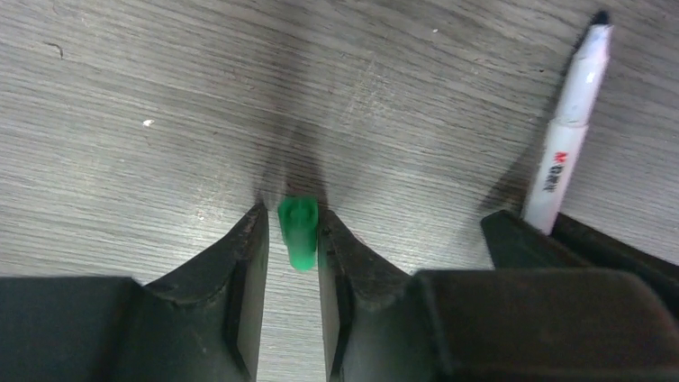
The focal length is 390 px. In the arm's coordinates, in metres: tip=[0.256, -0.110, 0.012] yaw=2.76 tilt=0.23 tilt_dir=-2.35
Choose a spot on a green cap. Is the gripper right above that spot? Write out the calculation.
Green cap: at (298, 208)
Where the gripper would land: (290, 214)
Gap right in the picture ≈ 0.003 m
Gap up in the picture ≈ 0.006 m
Picture right, in the arm's axes = (cos(yaw), sin(yaw)) = (cos(2.76), sin(2.76)) = (-0.928, 0.372)
Picture up, in the arm's axes = (-sin(yaw), cos(yaw)) = (-0.372, -0.928)
Move = gap right × picture right + gap up × picture up = 0.003 × (-0.928, 0.372) + 0.006 × (-0.372, -0.928) = (-0.005, -0.004) m
Goal = tip + move = (0.256, -0.110) + (-0.005, -0.004) = (0.251, -0.114) m
Distance to move = √((-0.005)² + (-0.004)²) = 0.006 m
Lined up (within 0.02 m)? 0.006 < 0.02, so yes
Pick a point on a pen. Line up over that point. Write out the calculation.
Pen: at (568, 125)
Where the gripper would land: (290, 214)
Gap right in the picture ≈ 0.088 m
Gap up in the picture ≈ 0.042 m
Picture right, in the arm's axes = (cos(yaw), sin(yaw)) = (cos(2.76), sin(2.76)) = (-0.928, 0.372)
Picture up, in the arm's axes = (-sin(yaw), cos(yaw)) = (-0.372, -0.928)
Move = gap right × picture right + gap up × picture up = 0.088 × (-0.928, 0.372) + 0.042 × (-0.372, -0.928) = (-0.097, -0.006) m
Goal = tip + move = (0.256, -0.110) + (-0.097, -0.006) = (0.159, -0.116) m
Distance to move = √((-0.097)² + (-0.006)²) = 0.097 m
Lined up before the move (within 0.02 m)? 0.097 ≥ 0.02, so no
